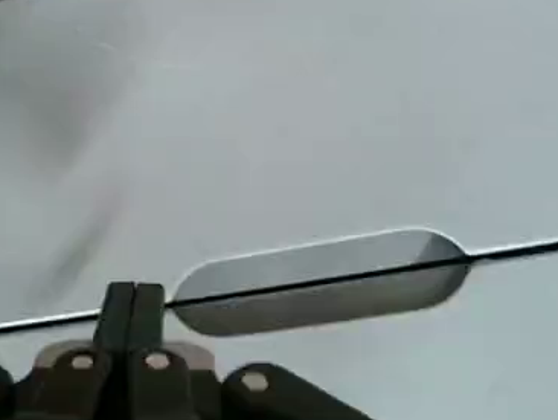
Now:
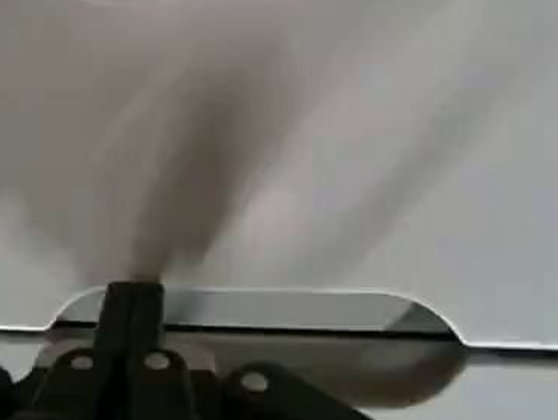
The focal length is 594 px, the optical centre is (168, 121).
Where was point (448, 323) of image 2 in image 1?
[460, 241]
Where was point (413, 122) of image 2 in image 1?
[409, 112]
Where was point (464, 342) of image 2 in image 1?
[466, 253]
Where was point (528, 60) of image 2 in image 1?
[473, 61]
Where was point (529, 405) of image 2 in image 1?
[527, 288]
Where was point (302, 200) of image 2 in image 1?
[344, 175]
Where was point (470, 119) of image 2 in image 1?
[445, 104]
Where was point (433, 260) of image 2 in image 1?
[441, 200]
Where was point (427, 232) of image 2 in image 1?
[433, 182]
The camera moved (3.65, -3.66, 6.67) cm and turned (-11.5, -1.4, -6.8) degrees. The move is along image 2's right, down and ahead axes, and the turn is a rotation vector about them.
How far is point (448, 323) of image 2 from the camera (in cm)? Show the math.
Same point in image 1: (460, 241)
Lens distortion: small
Without the rotation = (460, 241) rotated by (11.5, 1.4, 6.8) degrees = (461, 155)
Parallax in y = 155 − 323 = -168 px
Pixels from centre = 155 − 121 = 34 px
Depth = (focal length × move down − pixels from centre × move ahead) / parallax = (594 × (-3.66) − 34 × 6.67) / (-168) = (-2174.04 − 226.78) / (-168) = -2400.82 / (-168) = 14.3 cm
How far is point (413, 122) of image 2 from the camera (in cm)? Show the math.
Same point in image 1: (409, 112)
Lens distortion: small
Without the rotation = (409, 112) rotated by (11.5, 1.4, 6.8) degrees = (437, 21)
Parallax in y = 21 − 122 = -101 px
Pixels from centre = 21 − 121 = -100 px
Depth = (focal length × move down − pixels from centre × move ahead) / parallax = (594 × (-3.66) − (-100) × 6.67) / (-101) = (-2174.04 − (-667)) / (-101) = -1507.04 / (-101) = 14.9 cm
